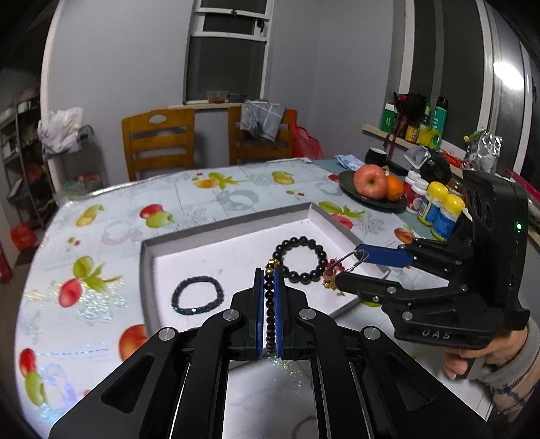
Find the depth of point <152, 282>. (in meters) Approximately 0.232 meters.
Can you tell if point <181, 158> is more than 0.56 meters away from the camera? Yes.
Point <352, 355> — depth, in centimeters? Approximately 6.5 centimeters.
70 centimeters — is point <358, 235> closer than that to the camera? Yes.
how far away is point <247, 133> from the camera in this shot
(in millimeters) Approximately 1128 millimeters.
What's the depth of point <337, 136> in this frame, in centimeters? Approximately 119.5 centimeters.
